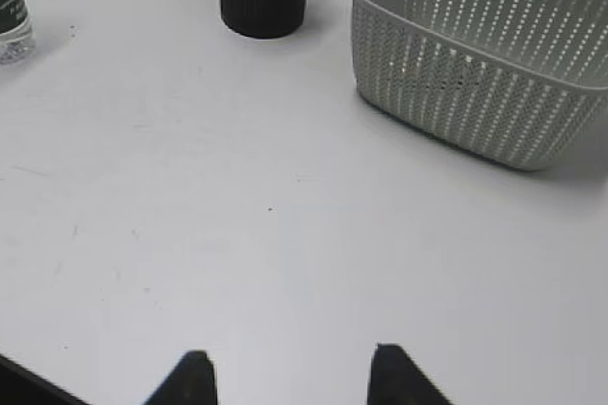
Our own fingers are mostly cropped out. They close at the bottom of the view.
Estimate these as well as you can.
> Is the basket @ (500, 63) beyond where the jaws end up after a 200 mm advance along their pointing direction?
yes
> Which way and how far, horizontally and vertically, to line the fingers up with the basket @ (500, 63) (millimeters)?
right: 140 mm / up: 17 mm
